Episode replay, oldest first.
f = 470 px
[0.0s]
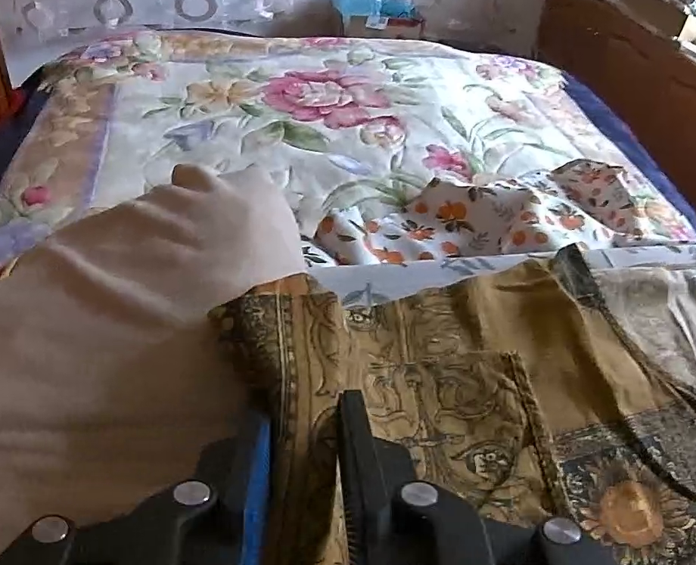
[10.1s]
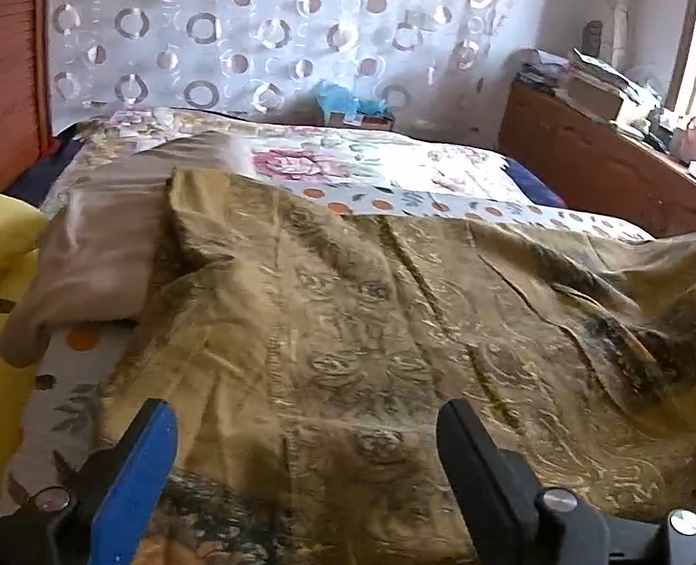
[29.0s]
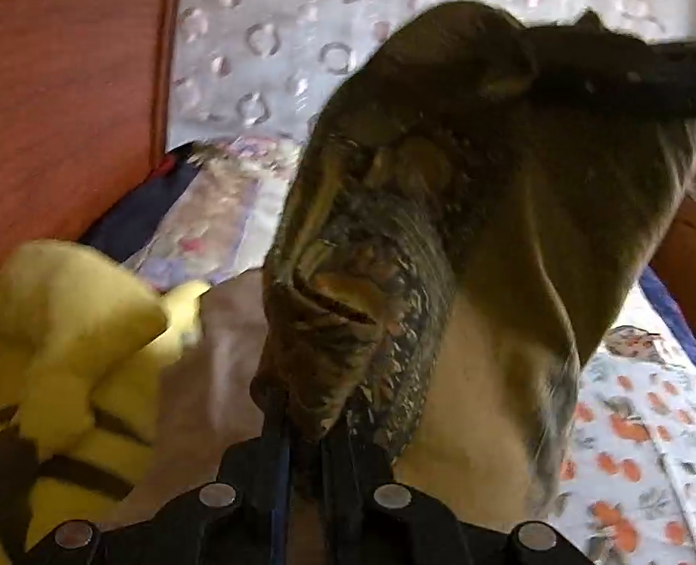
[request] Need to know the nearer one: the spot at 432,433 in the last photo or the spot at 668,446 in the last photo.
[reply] the spot at 432,433 in the last photo
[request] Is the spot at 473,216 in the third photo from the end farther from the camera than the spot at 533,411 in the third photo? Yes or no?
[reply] yes
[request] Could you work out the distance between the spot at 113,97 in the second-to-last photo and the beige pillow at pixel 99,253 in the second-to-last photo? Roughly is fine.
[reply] about 191 centimeters
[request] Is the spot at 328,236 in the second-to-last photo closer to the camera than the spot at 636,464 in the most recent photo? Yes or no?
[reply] no
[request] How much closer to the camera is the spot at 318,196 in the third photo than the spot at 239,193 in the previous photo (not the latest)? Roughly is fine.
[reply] 20 centimeters
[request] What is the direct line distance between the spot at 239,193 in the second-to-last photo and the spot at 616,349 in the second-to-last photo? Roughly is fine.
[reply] about 29 centimeters
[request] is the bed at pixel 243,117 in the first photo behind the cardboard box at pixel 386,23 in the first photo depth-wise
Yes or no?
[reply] no
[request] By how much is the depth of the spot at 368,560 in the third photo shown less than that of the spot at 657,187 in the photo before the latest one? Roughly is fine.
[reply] 133 centimeters
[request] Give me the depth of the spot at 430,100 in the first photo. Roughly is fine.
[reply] about 91 centimeters
